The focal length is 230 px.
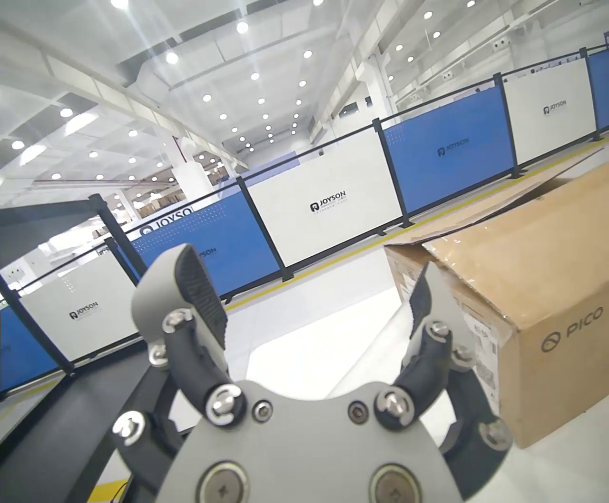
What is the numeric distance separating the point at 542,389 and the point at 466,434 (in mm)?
193

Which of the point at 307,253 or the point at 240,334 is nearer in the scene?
the point at 240,334

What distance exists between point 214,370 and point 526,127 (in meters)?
3.642

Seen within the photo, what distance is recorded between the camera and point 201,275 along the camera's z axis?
0.107 metres

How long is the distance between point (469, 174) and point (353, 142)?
1352 mm

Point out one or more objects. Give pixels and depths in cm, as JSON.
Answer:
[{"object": "box", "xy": [523, 296], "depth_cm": 16.8}]

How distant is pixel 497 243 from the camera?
21.8cm

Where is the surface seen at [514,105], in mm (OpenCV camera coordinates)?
(2194, -1589, 2261)

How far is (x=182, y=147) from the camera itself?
179.47 inches

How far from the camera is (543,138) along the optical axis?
7.909ft

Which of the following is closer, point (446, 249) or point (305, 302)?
point (446, 249)

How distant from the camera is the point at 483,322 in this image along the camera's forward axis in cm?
19.0

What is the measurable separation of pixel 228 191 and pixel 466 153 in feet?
8.410

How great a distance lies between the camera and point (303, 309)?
6.146ft

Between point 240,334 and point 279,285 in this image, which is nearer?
point 240,334

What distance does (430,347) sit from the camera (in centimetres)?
7.7

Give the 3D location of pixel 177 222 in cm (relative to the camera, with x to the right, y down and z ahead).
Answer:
(-140.9, -30.2, 235.1)

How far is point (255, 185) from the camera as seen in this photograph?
231.5 centimetres
